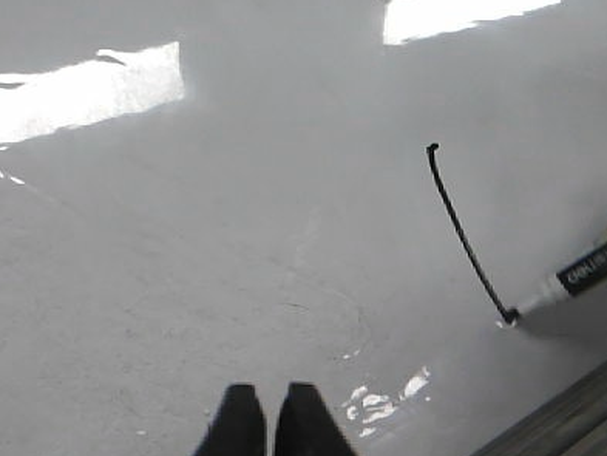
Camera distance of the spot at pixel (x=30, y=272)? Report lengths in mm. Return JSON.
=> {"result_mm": 253}
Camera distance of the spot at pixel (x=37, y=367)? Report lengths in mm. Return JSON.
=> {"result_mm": 247}
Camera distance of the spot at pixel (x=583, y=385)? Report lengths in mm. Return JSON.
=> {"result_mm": 353}
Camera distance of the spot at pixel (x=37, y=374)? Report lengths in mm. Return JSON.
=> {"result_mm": 246}
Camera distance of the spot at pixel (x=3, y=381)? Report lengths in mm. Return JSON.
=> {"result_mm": 241}
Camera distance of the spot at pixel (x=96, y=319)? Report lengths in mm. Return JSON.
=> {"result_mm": 260}
